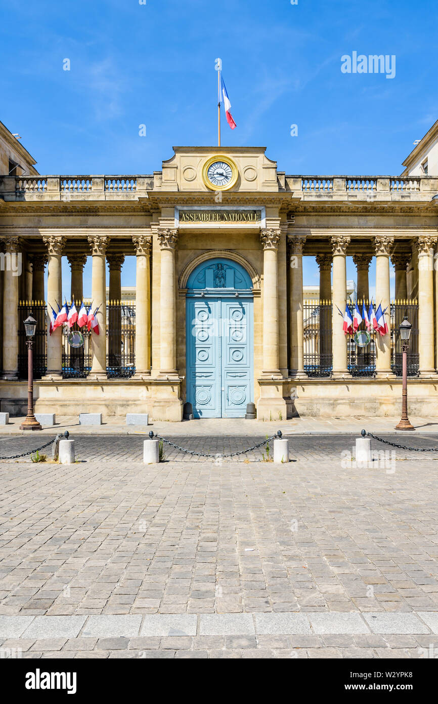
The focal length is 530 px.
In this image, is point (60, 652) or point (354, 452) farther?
point (354, 452)

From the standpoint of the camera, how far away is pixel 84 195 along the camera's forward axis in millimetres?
24422

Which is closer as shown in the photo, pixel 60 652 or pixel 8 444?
pixel 60 652

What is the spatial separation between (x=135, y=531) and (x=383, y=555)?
325 centimetres

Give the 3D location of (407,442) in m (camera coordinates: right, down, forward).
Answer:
(5.86, 2.80, 16.30)

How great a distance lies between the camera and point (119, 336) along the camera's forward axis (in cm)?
2758

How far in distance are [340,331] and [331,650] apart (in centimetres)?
2168

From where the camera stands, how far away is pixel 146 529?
730 cm

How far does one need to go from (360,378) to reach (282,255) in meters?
6.85

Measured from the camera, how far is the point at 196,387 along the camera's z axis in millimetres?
24375

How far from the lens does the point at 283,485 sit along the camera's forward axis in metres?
10.1

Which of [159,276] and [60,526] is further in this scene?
[159,276]

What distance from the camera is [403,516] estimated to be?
791 cm

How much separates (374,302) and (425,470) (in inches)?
592

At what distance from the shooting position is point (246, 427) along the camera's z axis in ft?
68.4

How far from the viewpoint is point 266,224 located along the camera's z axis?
23.5 meters

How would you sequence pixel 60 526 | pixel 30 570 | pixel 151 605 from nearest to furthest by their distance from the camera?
pixel 151 605, pixel 30 570, pixel 60 526

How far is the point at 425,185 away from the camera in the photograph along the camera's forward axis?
25.0 m

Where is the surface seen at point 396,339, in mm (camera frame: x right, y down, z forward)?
(9196, -643, 27250)

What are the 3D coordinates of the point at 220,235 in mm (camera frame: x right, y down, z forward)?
(59, -5417, 24516)

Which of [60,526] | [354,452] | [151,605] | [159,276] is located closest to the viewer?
[151,605]

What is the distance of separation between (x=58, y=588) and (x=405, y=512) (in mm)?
5361

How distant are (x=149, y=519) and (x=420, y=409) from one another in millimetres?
19567
